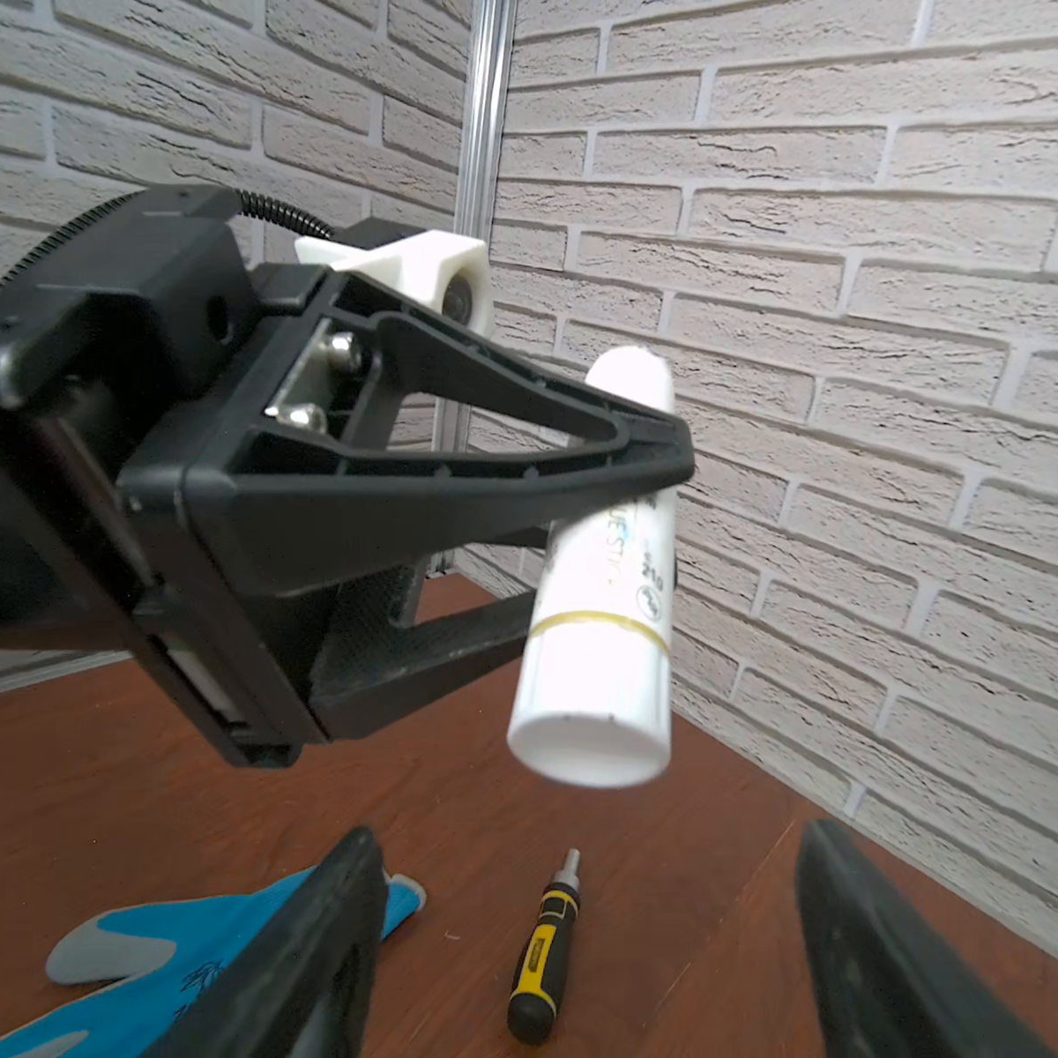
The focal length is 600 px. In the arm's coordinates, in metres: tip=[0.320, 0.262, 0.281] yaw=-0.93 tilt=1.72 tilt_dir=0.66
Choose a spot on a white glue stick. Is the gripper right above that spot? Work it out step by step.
White glue stick: at (592, 707)
Spot straight below the gripper: (581, 855)
Error right in the image ≈ -0.003 m
Error up in the image ≈ -0.003 m
Image right, in the arm's axes = (cos(yaw), sin(yaw)) = (cos(-0.93), sin(-0.93)) = (0.598, -0.802)
Image up, in the arm's axes = (-sin(yaw), cos(yaw)) = (0.802, 0.598)
Move = error right × image right + error up × image up = -0.003 × (0.598, -0.802) + (-0.003) × (0.802, 0.598) = (-0.004, 0.001) m
Goal = tip + move = (0.320, 0.262) + (-0.004, 0.001) = (0.316, 0.263) m
Distance to move = √((-0.004)² + 0.001²) = 0.004 m
Lined up (within 0.02 m)? 0.004 < 0.02, so yes
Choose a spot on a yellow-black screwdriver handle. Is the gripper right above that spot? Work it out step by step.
Yellow-black screwdriver handle: at (539, 982)
Spot straight below the gripper: (581, 855)
Error right in the image ≈ 0.013 m (measured parallel to the ground, though from here the point appears left of the landing spot)
Error up in the image ≈ 0.161 m (measured parallel to the ground, though from here the point appears below the landing spot)
Image right, in the arm's axes = (cos(yaw), sin(yaw)) = (cos(-0.93), sin(-0.93)) = (0.598, -0.802)
Image up, in the arm's axes = (-sin(yaw), cos(yaw)) = (0.802, 0.598)
Move = error right × image right + error up × image up = 0.013 × (0.598, -0.802) + 0.161 × (0.802, 0.598) = (0.137, 0.086) m
Goal = tip + move = (0.320, 0.262) + (0.137, 0.086) = (0.457, 0.348) m
Distance to move = √(0.137² + 0.086²) = 0.162 m
Lined up (within 0.02 m)? 0.162 ≥ 0.02, so no
